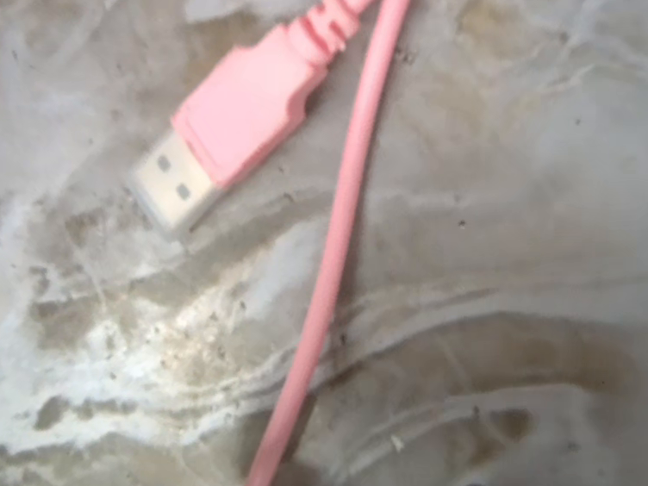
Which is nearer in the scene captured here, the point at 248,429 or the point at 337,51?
the point at 337,51

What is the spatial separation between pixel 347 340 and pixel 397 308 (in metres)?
0.011

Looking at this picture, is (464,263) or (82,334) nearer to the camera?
(464,263)

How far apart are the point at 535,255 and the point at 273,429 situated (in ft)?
0.180

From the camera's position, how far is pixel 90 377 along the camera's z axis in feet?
0.394

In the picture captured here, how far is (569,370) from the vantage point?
0.315 ft

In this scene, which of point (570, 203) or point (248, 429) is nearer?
point (570, 203)

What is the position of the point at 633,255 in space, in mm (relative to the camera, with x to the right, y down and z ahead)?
(48, 1, 91)

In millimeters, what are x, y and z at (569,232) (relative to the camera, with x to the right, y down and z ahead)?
(39, -2, 93)

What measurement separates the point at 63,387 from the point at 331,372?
58 millimetres

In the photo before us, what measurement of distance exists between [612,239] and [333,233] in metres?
0.045

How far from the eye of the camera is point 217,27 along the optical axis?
0.337 ft

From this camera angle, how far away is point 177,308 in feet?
0.370

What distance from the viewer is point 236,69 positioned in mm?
93

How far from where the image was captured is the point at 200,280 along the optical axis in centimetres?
11.1

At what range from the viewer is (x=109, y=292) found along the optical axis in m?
0.116

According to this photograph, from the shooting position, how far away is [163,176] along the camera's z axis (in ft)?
0.340
